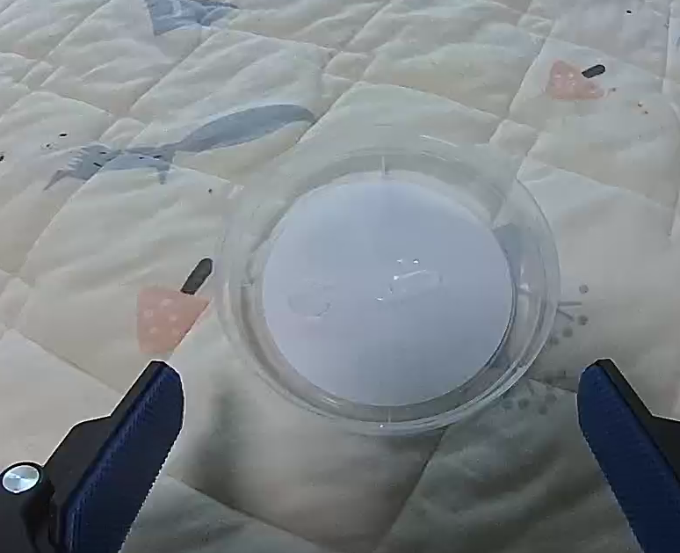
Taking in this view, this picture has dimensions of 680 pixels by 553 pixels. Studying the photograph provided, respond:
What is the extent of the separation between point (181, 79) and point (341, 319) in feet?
0.413

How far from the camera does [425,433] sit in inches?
5.47

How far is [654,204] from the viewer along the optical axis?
0.556ft

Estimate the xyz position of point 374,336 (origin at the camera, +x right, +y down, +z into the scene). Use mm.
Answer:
(10, 17, 153)

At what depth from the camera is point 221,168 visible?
18.4cm

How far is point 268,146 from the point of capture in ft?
0.615

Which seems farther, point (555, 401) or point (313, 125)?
point (313, 125)

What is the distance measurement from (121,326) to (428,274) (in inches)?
3.75

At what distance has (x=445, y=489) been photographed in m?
0.132

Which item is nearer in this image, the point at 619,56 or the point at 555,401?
the point at 555,401

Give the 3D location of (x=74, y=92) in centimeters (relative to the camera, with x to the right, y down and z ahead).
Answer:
(-11.9, -7.8, 20.9)

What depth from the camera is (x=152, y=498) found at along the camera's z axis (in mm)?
133

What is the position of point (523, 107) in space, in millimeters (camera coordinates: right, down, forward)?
(70, -64, 193)

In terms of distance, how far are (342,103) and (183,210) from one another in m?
0.072

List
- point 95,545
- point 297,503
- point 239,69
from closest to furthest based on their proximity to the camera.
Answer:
point 95,545, point 297,503, point 239,69

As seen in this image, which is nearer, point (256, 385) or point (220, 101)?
point (256, 385)

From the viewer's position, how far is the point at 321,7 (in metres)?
0.227

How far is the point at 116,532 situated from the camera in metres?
0.084

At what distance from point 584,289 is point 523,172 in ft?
0.157

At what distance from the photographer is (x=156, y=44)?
0.724 feet

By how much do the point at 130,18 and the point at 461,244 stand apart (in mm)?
195

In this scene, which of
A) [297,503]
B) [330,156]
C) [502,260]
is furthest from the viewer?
[330,156]
